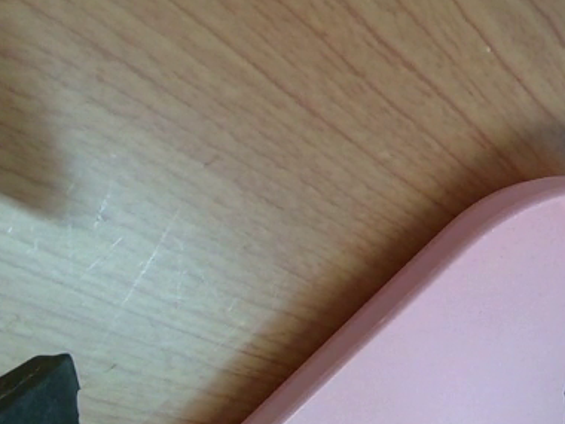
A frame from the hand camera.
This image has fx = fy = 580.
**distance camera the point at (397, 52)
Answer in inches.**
approximately 4.4 in

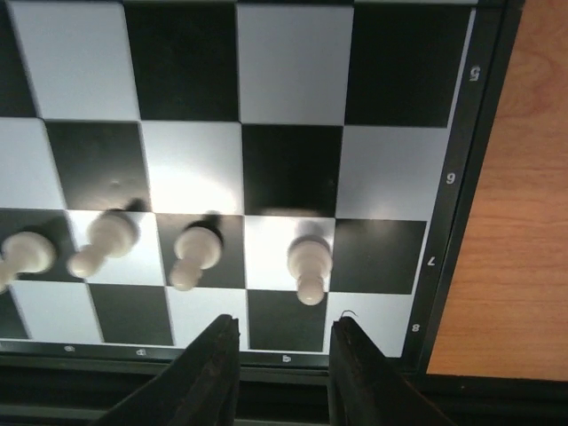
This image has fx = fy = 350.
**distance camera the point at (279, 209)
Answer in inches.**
approximately 4.7 in

